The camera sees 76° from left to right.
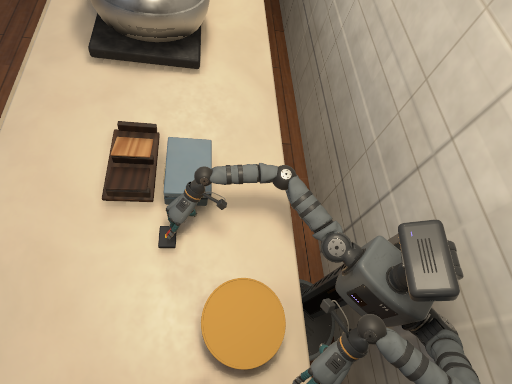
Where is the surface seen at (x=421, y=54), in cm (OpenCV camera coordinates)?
(68.6, -57.0, 135.1)

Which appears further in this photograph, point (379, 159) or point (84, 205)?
point (379, 159)

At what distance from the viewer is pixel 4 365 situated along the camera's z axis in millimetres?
907

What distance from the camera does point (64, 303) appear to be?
1.009 m

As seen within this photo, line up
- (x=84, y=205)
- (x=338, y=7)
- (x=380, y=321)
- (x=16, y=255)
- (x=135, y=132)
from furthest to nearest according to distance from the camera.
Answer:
(x=338, y=7) → (x=135, y=132) → (x=84, y=205) → (x=16, y=255) → (x=380, y=321)

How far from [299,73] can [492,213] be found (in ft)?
7.234

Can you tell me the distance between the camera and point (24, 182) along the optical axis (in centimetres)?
116.4

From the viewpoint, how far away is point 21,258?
1045mm

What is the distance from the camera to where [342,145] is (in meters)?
2.017

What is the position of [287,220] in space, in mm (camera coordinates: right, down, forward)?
(126, 114, 1303)

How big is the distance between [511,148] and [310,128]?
5.515ft

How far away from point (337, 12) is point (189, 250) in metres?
1.886

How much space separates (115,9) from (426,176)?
1475mm

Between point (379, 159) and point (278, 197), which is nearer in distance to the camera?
point (278, 197)

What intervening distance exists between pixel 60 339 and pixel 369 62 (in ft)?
5.956

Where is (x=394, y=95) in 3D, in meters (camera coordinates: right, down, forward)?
(0.646, -0.450, 1.520)

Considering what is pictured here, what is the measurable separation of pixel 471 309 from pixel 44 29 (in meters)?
2.103

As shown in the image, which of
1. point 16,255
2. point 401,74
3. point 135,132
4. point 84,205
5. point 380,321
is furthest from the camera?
point 401,74

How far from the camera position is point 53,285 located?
1.026m

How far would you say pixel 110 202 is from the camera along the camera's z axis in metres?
1.192

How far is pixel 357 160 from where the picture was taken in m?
1.831

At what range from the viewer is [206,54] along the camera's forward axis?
1668 mm

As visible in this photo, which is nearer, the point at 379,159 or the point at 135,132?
the point at 135,132
